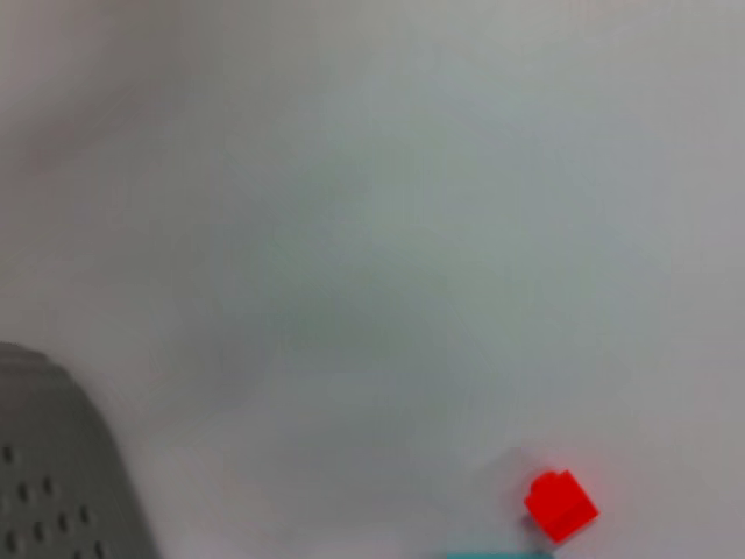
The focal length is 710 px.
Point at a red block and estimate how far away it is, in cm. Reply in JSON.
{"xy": [562, 509], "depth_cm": 19.6}
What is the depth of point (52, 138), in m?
0.243
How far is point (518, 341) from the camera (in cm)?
21.5
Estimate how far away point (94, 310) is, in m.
0.235
